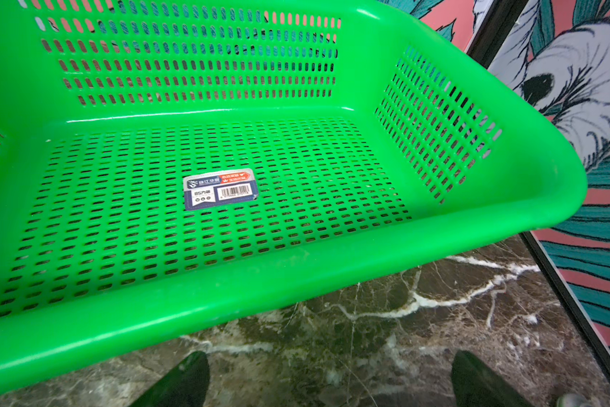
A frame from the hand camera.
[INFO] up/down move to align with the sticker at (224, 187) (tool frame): Up by 2.1 cm.
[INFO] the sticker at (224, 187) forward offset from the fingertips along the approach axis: 13.4 cm.
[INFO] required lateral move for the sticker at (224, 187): Left.
